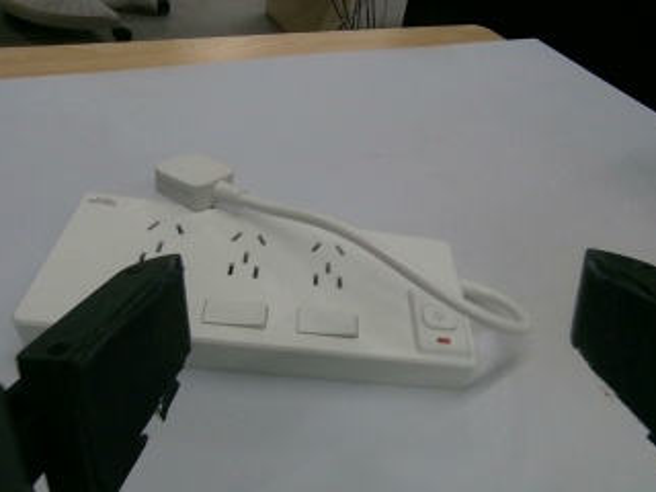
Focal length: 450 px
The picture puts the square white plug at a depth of 24.3 cm.
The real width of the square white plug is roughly 3.6 cm.
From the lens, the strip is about 21.4 cm away.
